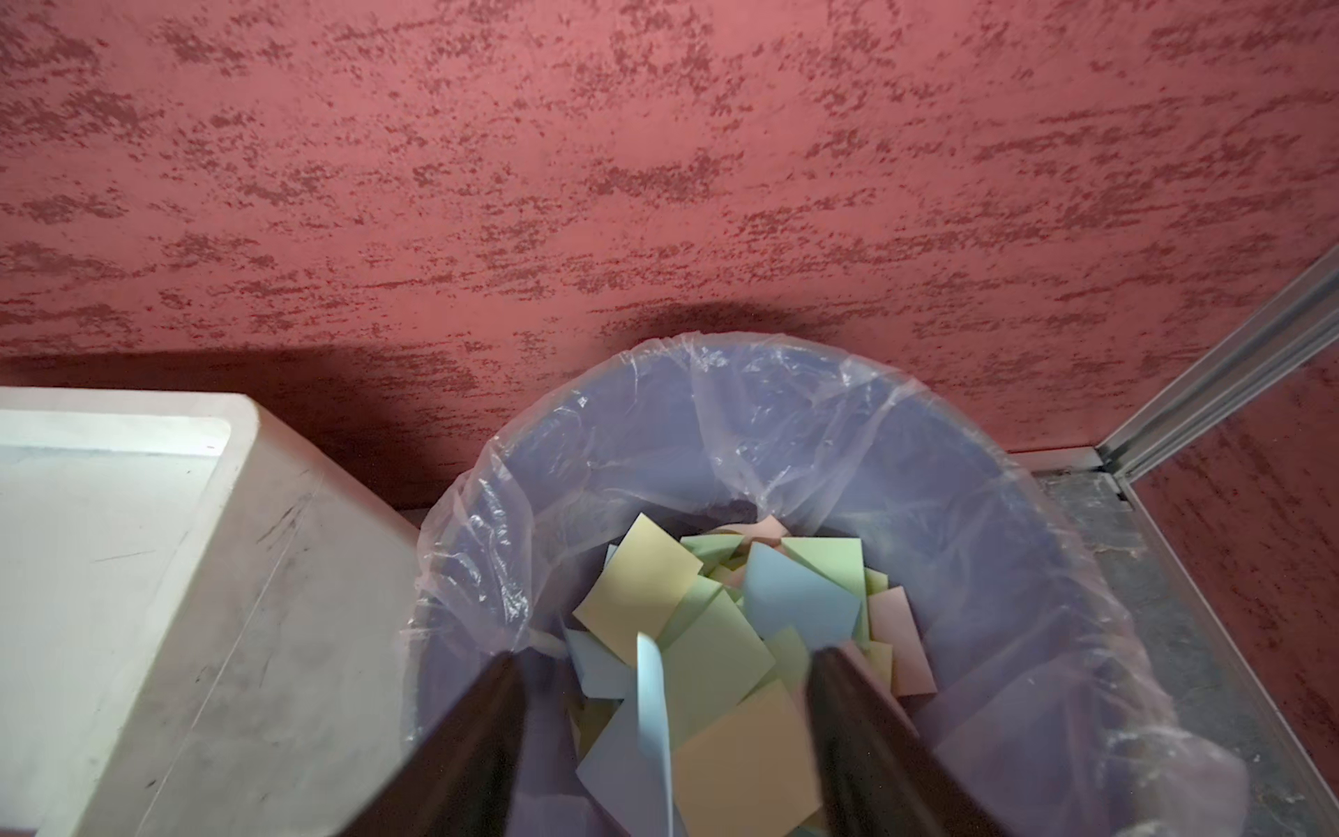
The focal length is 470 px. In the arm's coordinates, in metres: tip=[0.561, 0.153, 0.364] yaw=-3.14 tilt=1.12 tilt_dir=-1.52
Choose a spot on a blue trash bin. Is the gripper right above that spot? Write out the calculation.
Blue trash bin: pixel (980, 580)
Going straight down, the gripper lands at: (700, 753)
Gap right in the picture ≈ 0.128 m
Gap up in the picture ≈ 0.054 m
Picture right, in the arm's axes = (cos(yaw), sin(yaw)) = (cos(-3.14), sin(-3.14)) = (-1.000, -0.002)
Picture up, in the arm's axes = (-sin(yaw), cos(yaw)) = (0.002, -1.000)
Move = gap right × picture right + gap up × picture up = 0.128 × (-1.000, -0.002) + 0.054 × (0.002, -1.000) = (-0.128, -0.054) m
Goal = tip + move = (0.561, 0.153) + (-0.128, -0.054) = (0.433, 0.099) m
Length of the move = √((-0.128)² + (-0.054)²) = 0.139 m
Lined up (within 0.02 m)? 0.139 ≥ 0.02, so no
